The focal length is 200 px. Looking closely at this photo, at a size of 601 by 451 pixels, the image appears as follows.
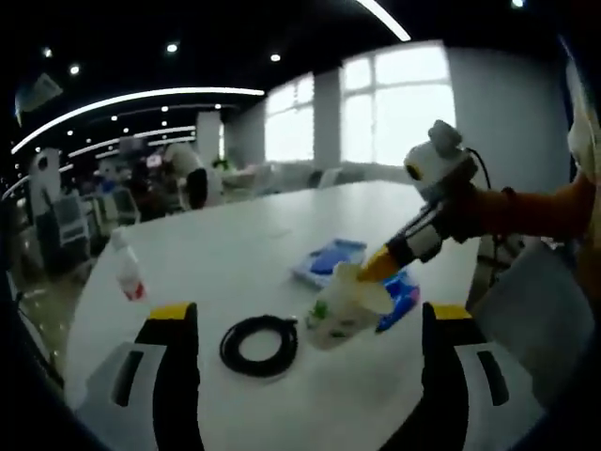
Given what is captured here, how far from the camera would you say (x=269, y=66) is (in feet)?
10.36

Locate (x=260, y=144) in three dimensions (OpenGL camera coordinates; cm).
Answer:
(-123.6, 194.5, -473.8)

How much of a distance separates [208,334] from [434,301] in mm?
408

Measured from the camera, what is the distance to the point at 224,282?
39.5 centimetres

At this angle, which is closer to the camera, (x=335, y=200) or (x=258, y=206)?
(x=258, y=206)

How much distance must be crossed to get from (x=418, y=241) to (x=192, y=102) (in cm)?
563.8

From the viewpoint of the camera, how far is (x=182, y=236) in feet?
2.10

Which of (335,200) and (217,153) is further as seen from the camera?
(217,153)

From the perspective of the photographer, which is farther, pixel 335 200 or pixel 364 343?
pixel 335 200

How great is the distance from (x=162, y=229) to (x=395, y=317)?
90.1cm

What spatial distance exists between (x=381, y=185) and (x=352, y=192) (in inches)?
19.88

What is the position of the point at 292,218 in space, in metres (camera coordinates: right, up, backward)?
(-0.069, 0.009, -0.828)

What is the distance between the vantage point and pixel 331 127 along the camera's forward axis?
3019 millimetres

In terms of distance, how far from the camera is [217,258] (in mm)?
493

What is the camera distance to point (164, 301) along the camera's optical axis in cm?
30.8

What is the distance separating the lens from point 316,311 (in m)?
0.17

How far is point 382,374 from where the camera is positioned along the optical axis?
0.620 ft
